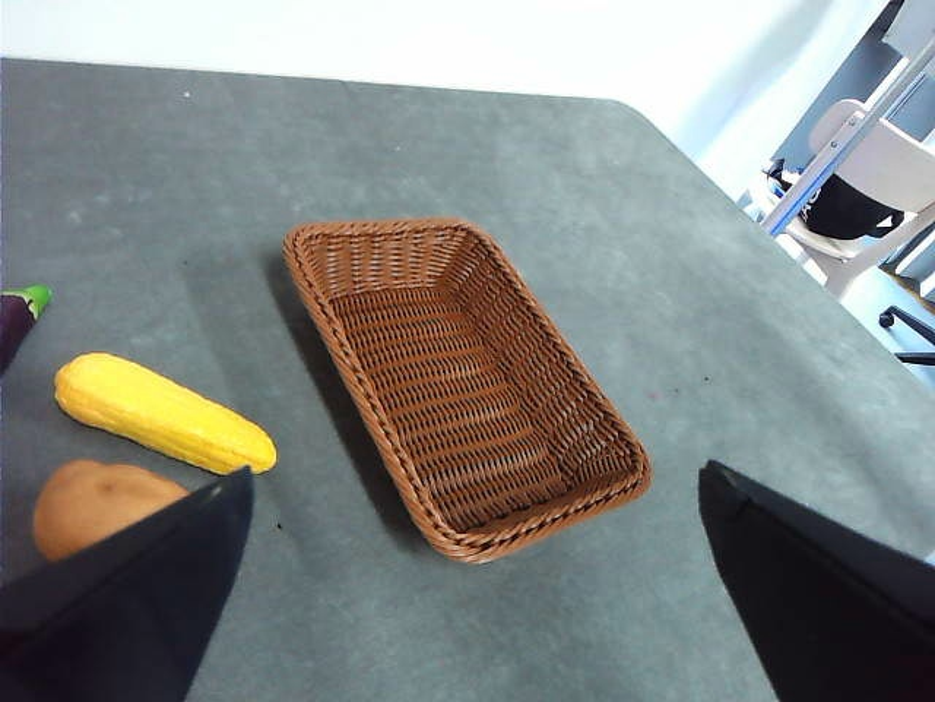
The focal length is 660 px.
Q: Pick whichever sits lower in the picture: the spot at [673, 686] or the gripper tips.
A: The spot at [673, 686] is lower in the picture.
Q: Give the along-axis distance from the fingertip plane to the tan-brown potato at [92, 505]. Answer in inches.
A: 6.6 in or so.
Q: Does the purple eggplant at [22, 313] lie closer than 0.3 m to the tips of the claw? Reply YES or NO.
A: NO
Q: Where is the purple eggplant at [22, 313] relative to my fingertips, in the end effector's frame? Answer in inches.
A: Move 11.4 in to the left, 2.1 in down and 11.4 in forward.
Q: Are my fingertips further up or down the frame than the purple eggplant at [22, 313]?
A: The fingertips are further down in the frame.
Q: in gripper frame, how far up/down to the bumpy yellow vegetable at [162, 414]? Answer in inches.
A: It's 4.0 in down in the gripper's frame.
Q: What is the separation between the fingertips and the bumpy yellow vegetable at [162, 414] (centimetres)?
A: Approximately 32.4 cm.
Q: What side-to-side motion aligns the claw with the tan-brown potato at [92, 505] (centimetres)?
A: Approximately 19.1 cm to the left.
